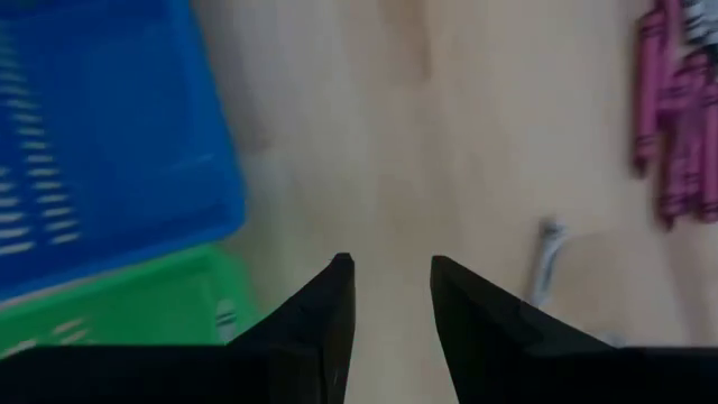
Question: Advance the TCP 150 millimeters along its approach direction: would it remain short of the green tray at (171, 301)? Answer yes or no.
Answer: No.

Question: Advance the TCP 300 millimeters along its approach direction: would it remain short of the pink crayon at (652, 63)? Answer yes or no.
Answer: No.

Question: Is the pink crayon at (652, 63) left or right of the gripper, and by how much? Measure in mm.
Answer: 151 millimeters right.

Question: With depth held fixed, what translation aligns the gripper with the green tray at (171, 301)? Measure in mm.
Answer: 118 millimeters left and 67 millimeters down.

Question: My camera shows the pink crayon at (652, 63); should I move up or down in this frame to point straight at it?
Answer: Up.

